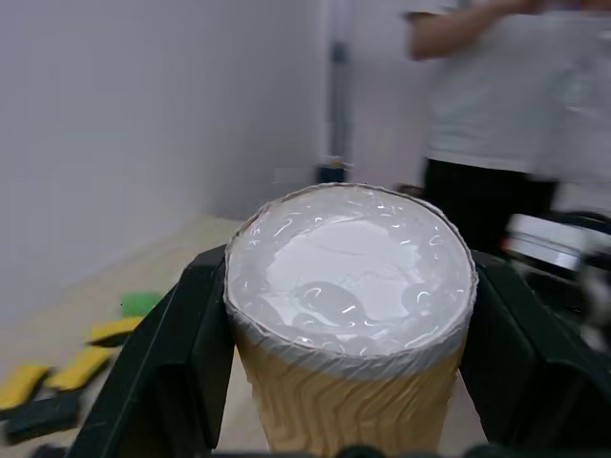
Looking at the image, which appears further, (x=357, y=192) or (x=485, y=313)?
(x=357, y=192)

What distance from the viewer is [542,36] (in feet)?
2.812

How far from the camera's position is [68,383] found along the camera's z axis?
39.4 cm

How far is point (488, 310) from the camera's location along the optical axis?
0.072m

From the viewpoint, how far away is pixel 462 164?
1000mm

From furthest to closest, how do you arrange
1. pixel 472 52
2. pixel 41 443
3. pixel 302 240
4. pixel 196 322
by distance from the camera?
pixel 472 52 > pixel 41 443 > pixel 302 240 > pixel 196 322

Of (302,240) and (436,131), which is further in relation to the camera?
(436,131)

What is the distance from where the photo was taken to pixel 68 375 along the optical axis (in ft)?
1.323

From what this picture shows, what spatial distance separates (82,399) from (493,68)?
1021 millimetres

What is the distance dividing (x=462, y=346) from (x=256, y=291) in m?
0.043

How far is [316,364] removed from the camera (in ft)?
0.213

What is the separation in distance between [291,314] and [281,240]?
0.066ft

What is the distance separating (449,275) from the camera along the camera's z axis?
2.97 inches

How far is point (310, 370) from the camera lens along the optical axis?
0.066m

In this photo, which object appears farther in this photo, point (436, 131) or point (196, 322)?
point (436, 131)

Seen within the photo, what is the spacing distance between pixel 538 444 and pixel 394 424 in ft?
0.080

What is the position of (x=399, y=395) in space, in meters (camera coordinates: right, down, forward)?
(0.017, 0.030, 0.068)

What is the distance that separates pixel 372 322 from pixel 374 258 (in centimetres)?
1.7

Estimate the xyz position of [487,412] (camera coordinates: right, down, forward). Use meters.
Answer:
(0.035, 0.035, 0.071)

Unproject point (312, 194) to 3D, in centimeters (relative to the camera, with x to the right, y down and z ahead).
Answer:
(0.2, -0.9, 9.6)

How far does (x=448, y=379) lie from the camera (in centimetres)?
7.6

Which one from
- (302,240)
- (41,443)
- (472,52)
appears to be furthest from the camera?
(472,52)
